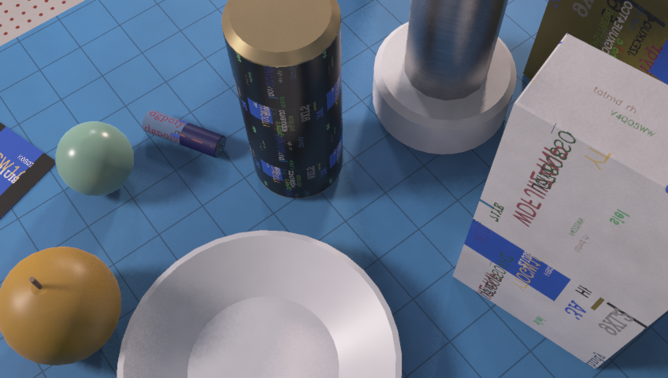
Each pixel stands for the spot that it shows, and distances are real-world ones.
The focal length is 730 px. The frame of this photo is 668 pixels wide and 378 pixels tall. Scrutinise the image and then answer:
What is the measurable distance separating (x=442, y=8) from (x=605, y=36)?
0.100m

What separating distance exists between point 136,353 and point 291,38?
177 mm

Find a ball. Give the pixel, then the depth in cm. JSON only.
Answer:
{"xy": [94, 158], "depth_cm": 39.6}

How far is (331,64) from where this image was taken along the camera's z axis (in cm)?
32.8

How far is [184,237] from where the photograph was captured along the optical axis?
41.6cm

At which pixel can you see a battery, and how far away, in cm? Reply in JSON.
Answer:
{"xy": [183, 133], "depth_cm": 43.2}

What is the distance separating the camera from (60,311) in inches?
13.49

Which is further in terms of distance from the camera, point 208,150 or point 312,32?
point 208,150

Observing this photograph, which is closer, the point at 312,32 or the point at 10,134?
the point at 312,32

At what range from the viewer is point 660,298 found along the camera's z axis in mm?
287

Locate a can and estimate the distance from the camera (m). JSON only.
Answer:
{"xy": [289, 90], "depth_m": 0.326}

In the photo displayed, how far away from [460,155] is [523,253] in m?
0.119

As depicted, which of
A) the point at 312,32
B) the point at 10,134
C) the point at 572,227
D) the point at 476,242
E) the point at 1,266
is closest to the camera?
the point at 572,227

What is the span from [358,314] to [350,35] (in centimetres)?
19.6

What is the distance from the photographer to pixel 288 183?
1.329 feet

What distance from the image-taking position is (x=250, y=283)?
39.4cm

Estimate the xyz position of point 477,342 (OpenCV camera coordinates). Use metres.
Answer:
(0.076, 0.081, 0.385)

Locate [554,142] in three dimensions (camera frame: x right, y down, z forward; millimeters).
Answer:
(77, -16, 255)

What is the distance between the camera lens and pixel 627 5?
36.2 cm

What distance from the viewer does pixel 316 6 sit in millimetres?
320

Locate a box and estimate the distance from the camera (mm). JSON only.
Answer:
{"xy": [577, 205], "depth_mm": 275}
